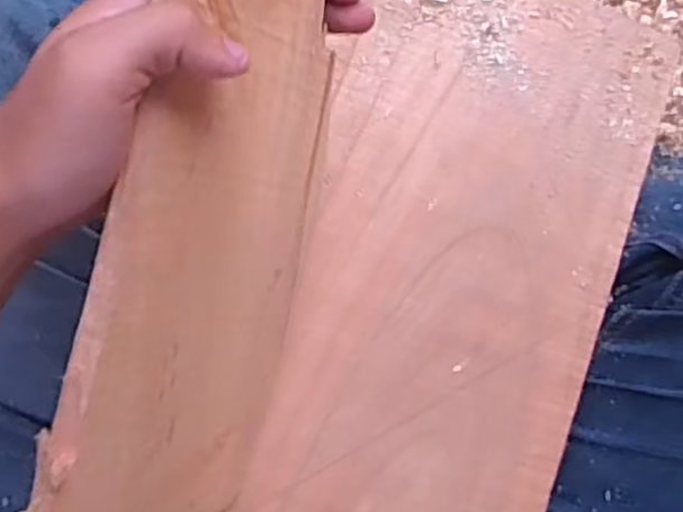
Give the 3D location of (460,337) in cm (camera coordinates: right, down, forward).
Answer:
(6.3, 4.2, 40.2)

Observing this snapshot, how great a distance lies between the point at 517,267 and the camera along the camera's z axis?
0.407m

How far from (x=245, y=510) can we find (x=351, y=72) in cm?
22.4

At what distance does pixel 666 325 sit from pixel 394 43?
0.213 m

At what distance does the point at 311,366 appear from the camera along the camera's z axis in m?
0.390

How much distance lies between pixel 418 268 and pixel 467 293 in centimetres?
3.0

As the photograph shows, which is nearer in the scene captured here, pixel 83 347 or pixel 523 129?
pixel 83 347

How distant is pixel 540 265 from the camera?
41.1cm

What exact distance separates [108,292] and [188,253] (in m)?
0.034

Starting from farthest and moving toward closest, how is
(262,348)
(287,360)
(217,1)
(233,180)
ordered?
(287,360) > (262,348) > (233,180) > (217,1)

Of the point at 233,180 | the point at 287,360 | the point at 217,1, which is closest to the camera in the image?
the point at 217,1

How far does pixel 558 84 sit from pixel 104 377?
27.9 cm

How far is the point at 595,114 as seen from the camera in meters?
0.417

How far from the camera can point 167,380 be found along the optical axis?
0.980ft

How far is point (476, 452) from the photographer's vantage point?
0.402 meters

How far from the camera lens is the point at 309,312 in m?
0.391

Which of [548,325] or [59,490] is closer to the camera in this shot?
[59,490]

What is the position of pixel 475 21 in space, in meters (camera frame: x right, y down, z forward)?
(0.072, -0.126, 0.406)

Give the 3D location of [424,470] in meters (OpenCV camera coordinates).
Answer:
(0.043, 0.110, 0.397)

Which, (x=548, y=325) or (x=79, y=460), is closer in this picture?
(x=79, y=460)

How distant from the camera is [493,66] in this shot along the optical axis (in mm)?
407

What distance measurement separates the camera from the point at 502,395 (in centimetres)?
40.5

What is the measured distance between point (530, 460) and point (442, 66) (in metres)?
0.214
